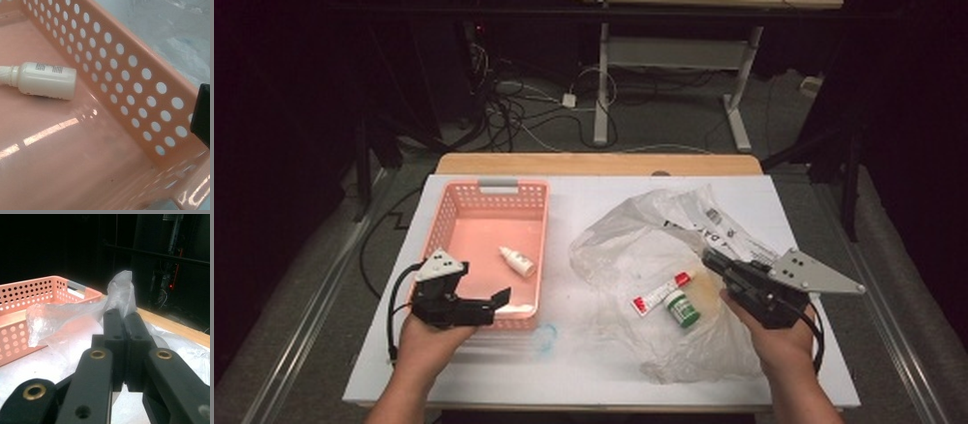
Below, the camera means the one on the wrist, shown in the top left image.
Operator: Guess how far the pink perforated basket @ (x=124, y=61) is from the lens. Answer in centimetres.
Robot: 16.9 cm
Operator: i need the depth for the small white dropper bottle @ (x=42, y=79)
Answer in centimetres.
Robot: 18.3 cm
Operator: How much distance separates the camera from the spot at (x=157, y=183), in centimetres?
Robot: 14.9 cm
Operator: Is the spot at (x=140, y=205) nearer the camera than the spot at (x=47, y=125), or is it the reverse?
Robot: the spot at (x=140, y=205)
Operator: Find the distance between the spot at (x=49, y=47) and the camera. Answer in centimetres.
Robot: 24.6 cm
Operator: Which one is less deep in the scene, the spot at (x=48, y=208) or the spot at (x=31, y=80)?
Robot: the spot at (x=48, y=208)
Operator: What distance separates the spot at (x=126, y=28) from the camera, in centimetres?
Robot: 16.1 cm
